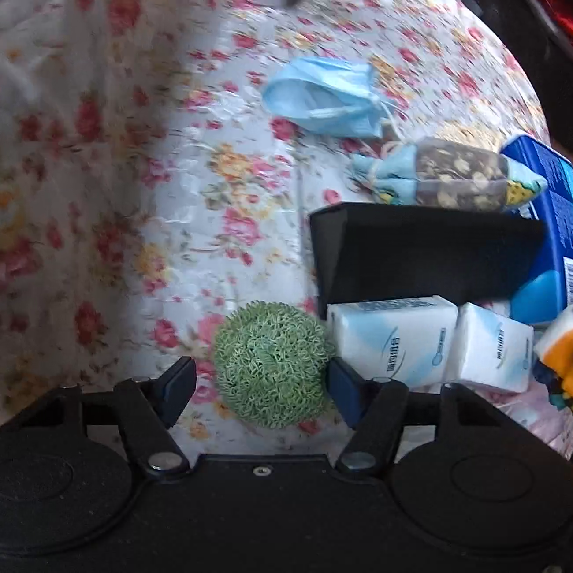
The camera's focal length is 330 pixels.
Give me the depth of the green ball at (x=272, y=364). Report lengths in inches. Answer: I'd say 5.4 in.
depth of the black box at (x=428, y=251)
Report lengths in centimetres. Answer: Close to 15.9 cm.
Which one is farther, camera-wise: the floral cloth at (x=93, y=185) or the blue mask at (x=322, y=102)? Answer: The more distant is the blue mask.
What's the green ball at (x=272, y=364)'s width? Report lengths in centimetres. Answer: About 5.1 cm, judging by the image.
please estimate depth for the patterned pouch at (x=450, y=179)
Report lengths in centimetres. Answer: That's 16.0 cm.
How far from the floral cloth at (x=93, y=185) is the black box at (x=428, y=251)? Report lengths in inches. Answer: About 7.3 in.
